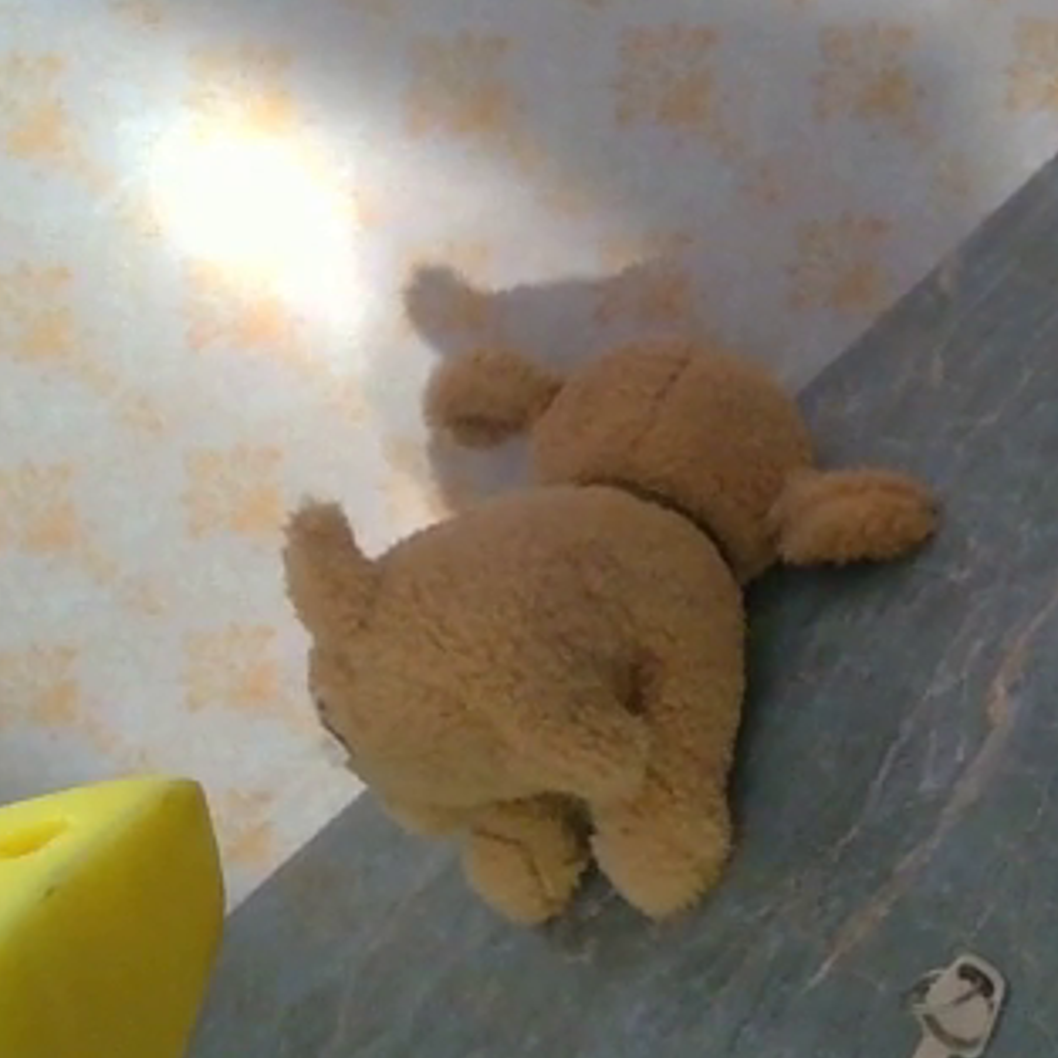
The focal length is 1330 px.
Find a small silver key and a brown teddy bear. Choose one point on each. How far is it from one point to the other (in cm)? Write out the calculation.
Small silver key: pixel (958, 998), depth ≈ 34.1 cm
Brown teddy bear: pixel (522, 670), depth ≈ 41.3 cm
Offset in the image plane ≈ 14.0 cm
Depth offset = 41.3 - 34.1 = 7.2 cm
Distance = sqrt(offset in the image plane^2 + depth offset^2) = sqrt(14.0^2 + 7.2^2) = 15.7 cm
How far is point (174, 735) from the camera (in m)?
0.668
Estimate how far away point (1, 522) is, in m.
0.621
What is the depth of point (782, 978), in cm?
39.1
